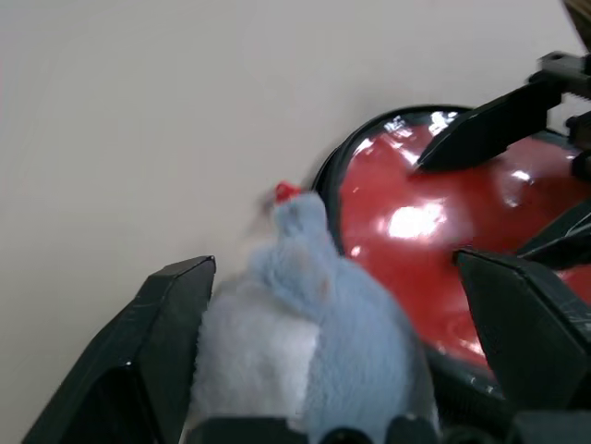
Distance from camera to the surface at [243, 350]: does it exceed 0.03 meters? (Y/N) Y.
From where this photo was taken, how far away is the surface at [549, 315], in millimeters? 66
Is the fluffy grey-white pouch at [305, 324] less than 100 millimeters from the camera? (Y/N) Y.
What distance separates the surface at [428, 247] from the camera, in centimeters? 16
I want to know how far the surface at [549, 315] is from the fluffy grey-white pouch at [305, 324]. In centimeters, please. 5
